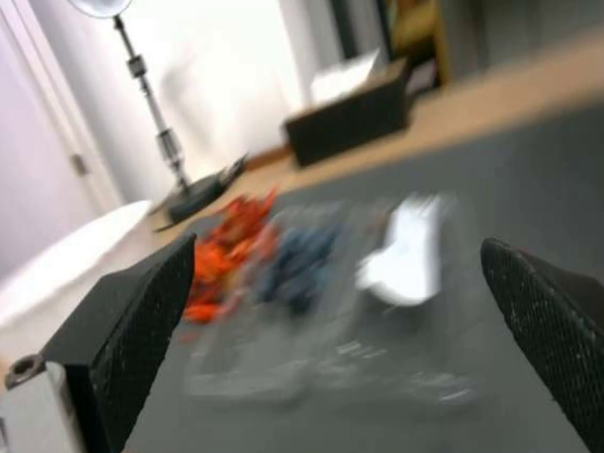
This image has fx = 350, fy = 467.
point (x=351, y=96) observed depth = 600 millimeters
distant one of point (x=162, y=4), point (x=117, y=118) = point (x=117, y=118)
distance from camera to point (x=354, y=30) = 857 millimeters
